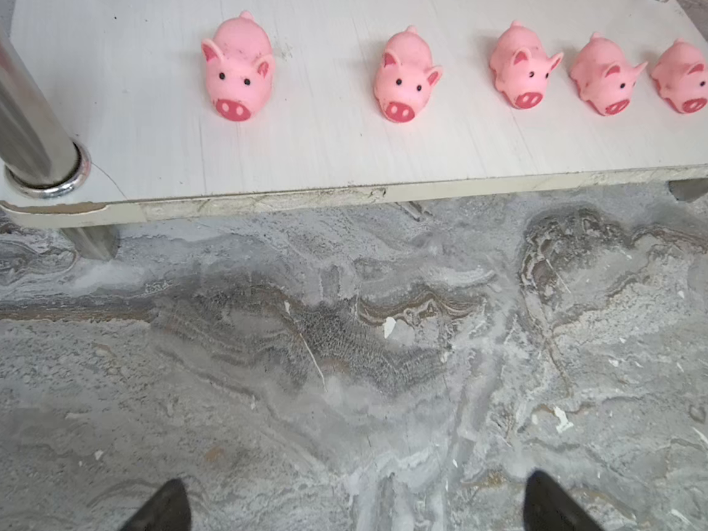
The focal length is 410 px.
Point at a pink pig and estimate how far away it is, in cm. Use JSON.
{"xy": [239, 53], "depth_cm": 19.0}
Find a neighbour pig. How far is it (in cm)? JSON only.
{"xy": [683, 76], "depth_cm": 28.3}
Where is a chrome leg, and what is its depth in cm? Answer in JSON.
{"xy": [95, 241], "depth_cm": 21.3}
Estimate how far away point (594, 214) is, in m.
0.327
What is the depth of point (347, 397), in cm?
22.7
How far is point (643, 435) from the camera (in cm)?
25.8
